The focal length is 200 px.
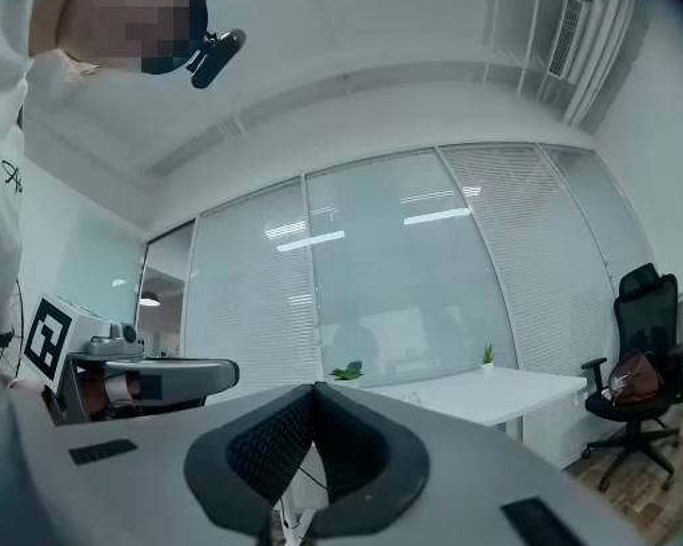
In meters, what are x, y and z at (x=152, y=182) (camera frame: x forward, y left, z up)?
(1.816, 2.349, 1.210)

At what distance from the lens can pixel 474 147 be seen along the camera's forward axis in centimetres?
128.8

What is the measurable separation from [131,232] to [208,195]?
3.280 ft

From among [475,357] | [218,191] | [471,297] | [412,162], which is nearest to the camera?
[475,357]

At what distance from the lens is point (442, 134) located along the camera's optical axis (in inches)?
53.47

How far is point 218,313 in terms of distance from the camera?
119.2 centimetres

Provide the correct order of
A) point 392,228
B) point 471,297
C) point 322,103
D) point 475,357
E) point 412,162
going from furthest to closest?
point 322,103, point 412,162, point 392,228, point 471,297, point 475,357

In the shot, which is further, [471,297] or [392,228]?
[392,228]

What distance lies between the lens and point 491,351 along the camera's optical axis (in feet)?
2.499

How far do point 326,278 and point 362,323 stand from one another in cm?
32.8

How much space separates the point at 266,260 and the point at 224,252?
391 mm

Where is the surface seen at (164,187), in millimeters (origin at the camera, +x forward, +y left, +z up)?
(1901, 2194, 1130)

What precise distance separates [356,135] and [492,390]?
5.934ft

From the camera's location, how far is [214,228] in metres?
1.465

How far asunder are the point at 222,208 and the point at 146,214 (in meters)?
1.256

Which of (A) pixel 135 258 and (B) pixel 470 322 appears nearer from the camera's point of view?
(B) pixel 470 322

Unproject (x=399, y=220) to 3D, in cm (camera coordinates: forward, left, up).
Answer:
(119.5, -35.1, 31.3)

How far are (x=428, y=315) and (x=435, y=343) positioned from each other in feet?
0.473

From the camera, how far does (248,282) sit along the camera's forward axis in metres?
1.233

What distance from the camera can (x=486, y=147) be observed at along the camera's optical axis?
1279 mm

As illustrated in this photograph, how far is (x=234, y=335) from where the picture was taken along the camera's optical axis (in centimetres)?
112.0

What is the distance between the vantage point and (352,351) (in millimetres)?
997

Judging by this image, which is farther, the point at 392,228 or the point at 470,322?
the point at 392,228
